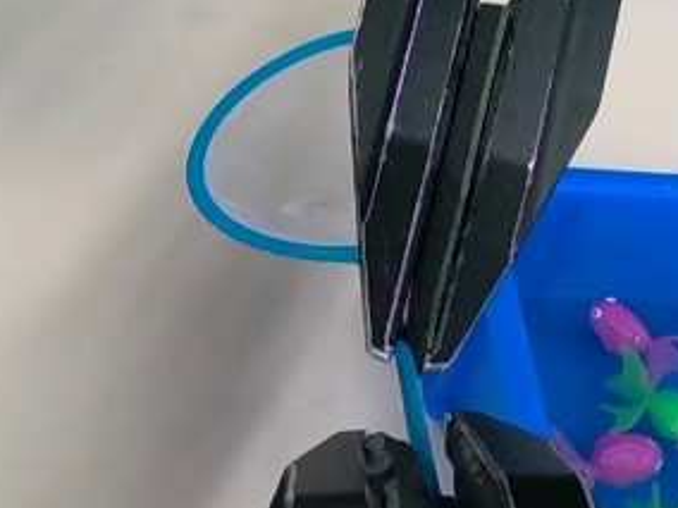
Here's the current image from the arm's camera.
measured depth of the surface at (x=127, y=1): 16.3 in
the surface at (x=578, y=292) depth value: 12.0 in
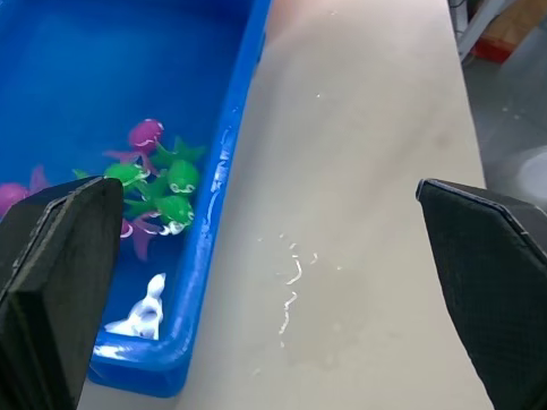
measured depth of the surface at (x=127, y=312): 8.3 in
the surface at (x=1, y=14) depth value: 11.0 in
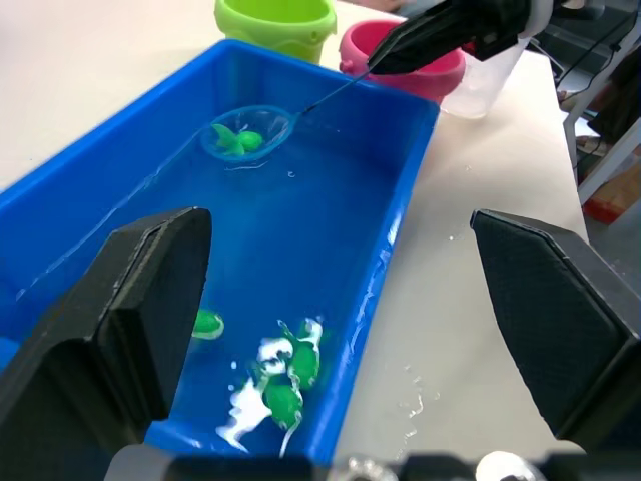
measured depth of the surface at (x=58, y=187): 8.8 in
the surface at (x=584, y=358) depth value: 2.4 in
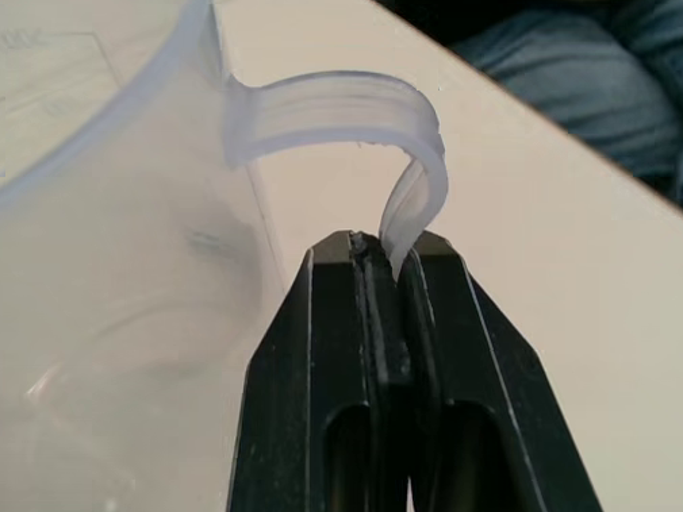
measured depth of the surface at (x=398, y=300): 2.8 in
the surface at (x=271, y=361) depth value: 2.6 in
